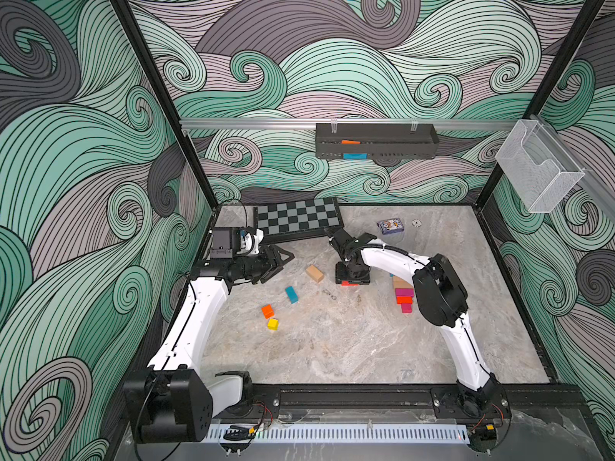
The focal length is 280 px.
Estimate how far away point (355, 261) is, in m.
0.754
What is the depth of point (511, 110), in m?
0.949
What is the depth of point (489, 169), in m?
1.147
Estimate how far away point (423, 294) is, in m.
0.567
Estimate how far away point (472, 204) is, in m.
1.264
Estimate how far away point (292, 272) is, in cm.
101.8
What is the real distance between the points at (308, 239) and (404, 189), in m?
0.479
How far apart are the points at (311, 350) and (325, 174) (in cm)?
68.0
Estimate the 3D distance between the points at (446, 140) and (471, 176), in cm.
23.4
